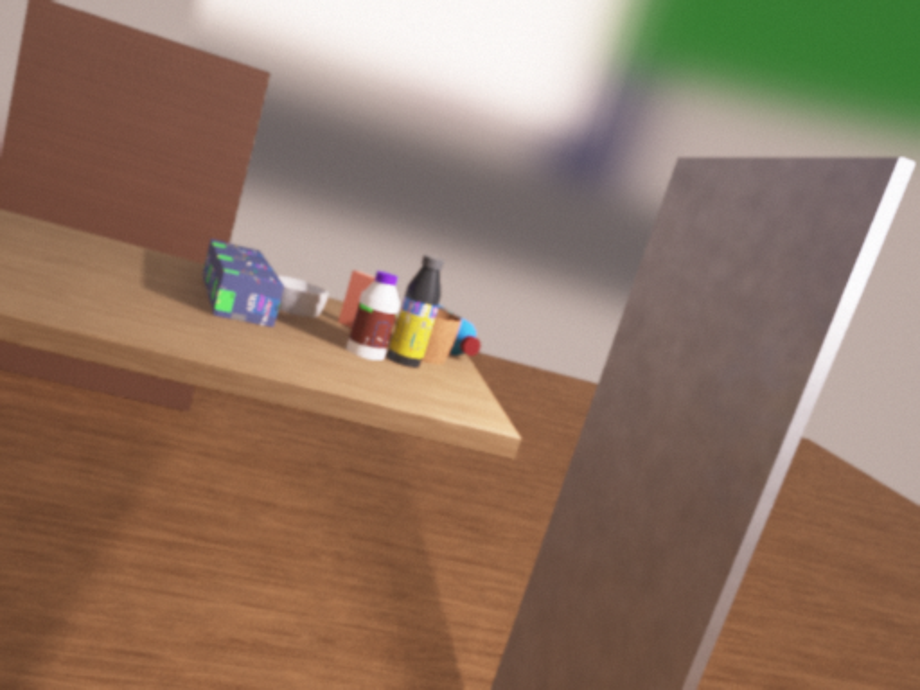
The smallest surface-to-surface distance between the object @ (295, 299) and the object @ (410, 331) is 0.16 m.
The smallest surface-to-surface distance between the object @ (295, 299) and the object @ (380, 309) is 0.13 m.
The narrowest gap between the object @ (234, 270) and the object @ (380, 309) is 0.10 m.
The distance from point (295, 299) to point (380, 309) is 0.19 m.
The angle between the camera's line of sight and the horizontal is 11°.
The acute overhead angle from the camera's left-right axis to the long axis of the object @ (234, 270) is 67°.
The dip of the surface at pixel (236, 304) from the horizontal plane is 90°.
